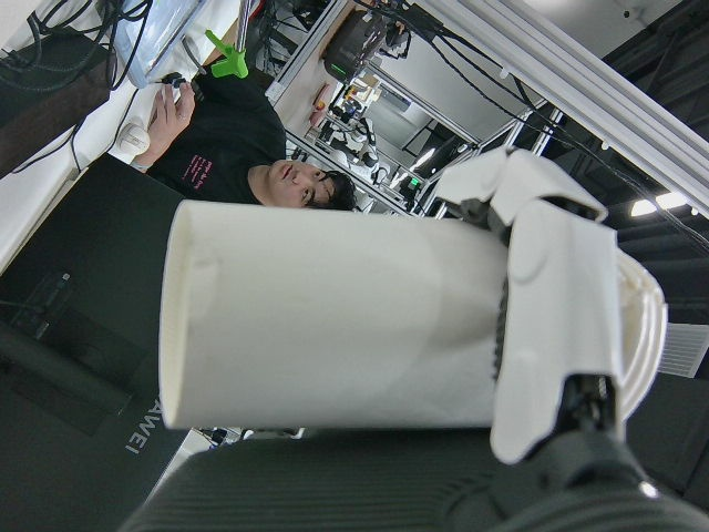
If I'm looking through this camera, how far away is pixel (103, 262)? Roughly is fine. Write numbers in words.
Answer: twenty-seven inches
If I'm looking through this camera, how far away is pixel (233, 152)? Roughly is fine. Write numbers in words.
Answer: fifty-eight inches
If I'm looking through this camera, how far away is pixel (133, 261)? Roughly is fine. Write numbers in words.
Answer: twenty-seven inches
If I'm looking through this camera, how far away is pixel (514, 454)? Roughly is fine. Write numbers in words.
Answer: three inches
